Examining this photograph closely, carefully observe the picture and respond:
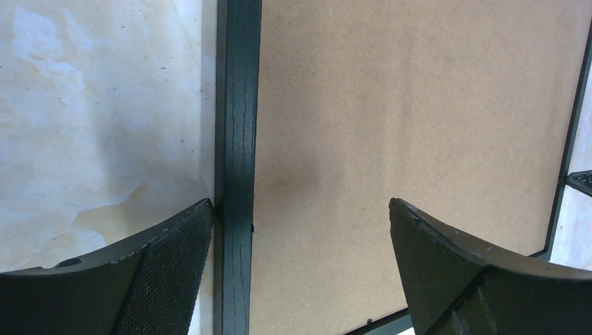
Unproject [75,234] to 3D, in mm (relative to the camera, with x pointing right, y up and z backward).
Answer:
(-94, -28, -125)

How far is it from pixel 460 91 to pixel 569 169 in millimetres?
277

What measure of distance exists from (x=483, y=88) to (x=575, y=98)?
0.664ft

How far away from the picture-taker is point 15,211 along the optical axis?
113 mm

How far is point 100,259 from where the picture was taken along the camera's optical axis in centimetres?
7.5

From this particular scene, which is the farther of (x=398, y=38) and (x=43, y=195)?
(x=398, y=38)

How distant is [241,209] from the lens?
6.04 inches

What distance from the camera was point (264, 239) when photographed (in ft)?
0.551

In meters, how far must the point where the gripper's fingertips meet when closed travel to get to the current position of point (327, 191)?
0.040

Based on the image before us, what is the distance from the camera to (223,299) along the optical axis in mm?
157

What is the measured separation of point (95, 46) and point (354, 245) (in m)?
0.178

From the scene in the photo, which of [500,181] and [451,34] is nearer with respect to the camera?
[451,34]

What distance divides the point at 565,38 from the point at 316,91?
0.318 metres

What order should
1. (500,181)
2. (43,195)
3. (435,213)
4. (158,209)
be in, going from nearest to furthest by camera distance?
(43,195), (158,209), (435,213), (500,181)

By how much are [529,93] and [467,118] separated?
10.5cm

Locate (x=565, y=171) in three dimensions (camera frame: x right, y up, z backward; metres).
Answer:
(0.330, -0.005, -0.372)

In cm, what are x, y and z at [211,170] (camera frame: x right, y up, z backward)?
(-4.4, -0.2, -15.0)

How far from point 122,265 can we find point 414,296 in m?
0.099

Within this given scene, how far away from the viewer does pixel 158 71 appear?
0.428 ft

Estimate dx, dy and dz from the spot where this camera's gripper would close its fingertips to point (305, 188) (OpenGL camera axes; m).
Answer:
(0.003, 0.007, -0.027)

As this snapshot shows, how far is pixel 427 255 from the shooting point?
10.2 centimetres

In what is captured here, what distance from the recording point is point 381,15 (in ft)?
0.600

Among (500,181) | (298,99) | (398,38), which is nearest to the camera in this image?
(298,99)

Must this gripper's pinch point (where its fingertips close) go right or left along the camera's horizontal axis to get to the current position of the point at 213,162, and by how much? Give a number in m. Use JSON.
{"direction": "left", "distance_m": 0.044}

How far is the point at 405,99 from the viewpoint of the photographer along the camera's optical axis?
0.206 metres

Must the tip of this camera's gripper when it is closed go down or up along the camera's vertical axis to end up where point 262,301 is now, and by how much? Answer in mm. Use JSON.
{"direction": "down", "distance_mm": 59}
